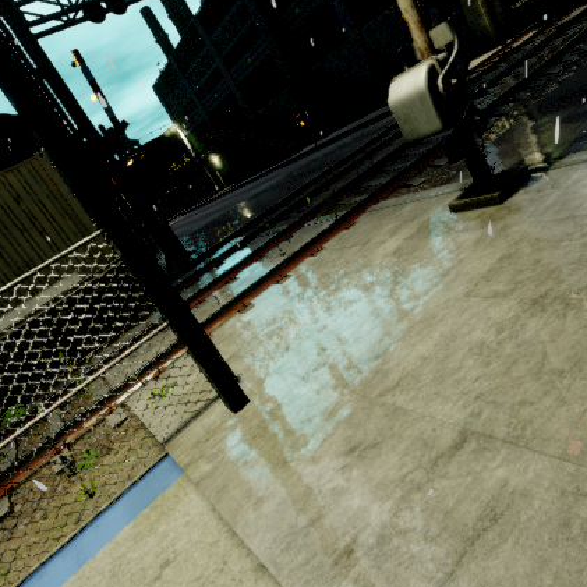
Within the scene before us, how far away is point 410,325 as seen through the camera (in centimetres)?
384

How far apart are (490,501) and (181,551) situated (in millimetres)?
2057

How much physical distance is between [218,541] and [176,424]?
1.76 metres

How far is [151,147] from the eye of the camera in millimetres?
71698

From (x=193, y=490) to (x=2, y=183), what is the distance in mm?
8153

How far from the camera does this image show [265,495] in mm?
2934

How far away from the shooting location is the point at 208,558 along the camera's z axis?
9.38ft

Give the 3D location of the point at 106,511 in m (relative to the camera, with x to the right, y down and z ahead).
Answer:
(-1.68, 1.95, 3.99)

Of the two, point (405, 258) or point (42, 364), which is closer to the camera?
point (405, 258)

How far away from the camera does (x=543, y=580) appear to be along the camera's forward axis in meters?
1.74

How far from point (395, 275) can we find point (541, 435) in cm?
279

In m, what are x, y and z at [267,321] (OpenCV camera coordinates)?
(-0.35, 0.36, 5.77)

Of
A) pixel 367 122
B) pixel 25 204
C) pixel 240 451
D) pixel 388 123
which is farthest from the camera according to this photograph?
pixel 367 122

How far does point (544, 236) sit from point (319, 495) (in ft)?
9.67

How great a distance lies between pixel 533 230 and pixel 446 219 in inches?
58.3

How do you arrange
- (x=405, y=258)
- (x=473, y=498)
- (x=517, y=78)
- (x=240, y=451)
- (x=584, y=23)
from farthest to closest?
(x=584, y=23) > (x=517, y=78) > (x=405, y=258) > (x=240, y=451) > (x=473, y=498)

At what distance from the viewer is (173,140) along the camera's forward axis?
74191 mm

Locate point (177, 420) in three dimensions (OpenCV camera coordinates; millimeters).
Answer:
(-1199, 1306, 4596)

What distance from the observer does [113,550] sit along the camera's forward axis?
344cm

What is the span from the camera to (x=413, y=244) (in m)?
5.43

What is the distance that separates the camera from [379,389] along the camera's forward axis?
129 inches

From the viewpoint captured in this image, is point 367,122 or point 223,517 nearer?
point 223,517

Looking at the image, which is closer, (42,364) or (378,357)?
(378,357)
